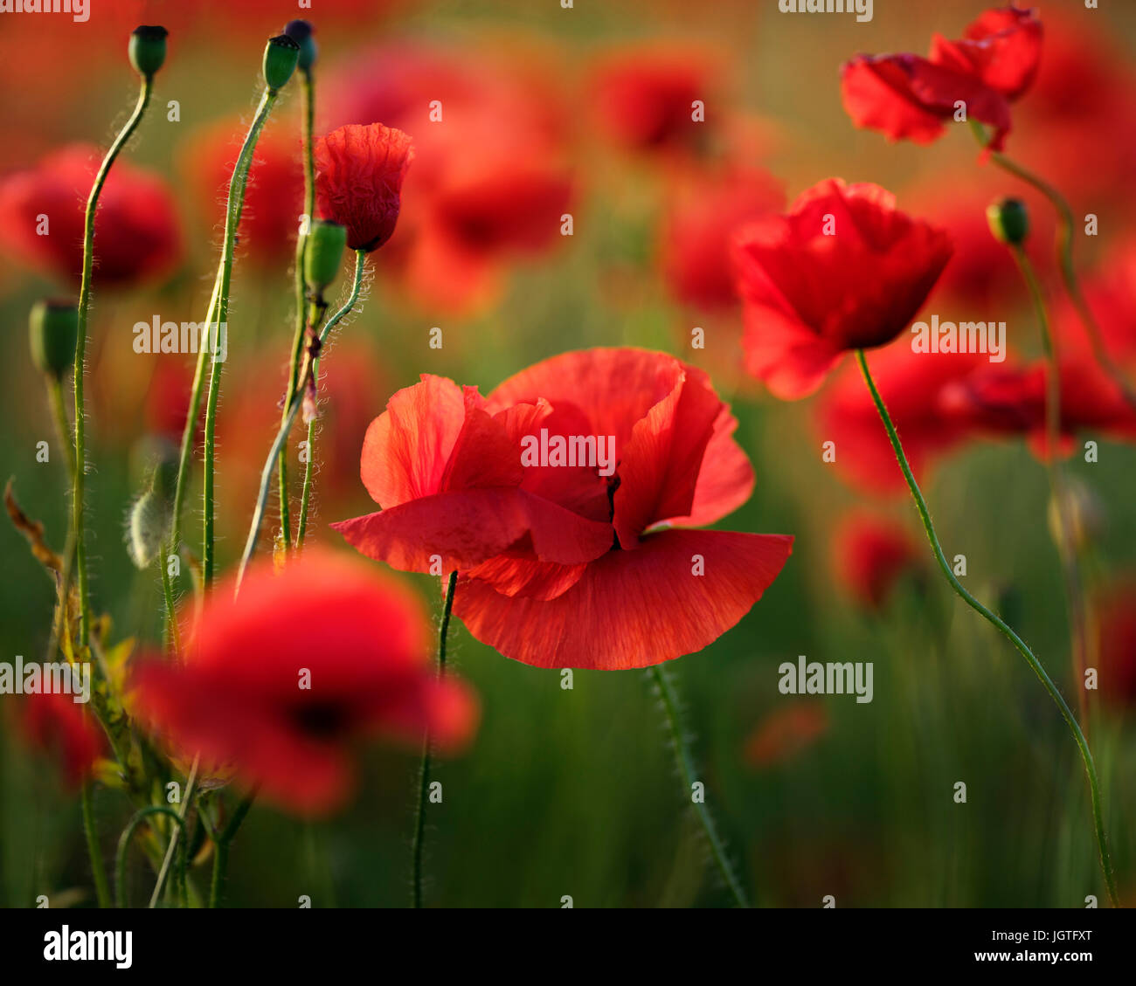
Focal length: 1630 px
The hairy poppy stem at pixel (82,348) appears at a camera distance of twenty-nine centimetres.
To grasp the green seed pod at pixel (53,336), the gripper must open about one centimetre.
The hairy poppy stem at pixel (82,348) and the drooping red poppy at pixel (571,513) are nine centimetres apart.
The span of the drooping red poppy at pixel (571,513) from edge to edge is eight centimetres.
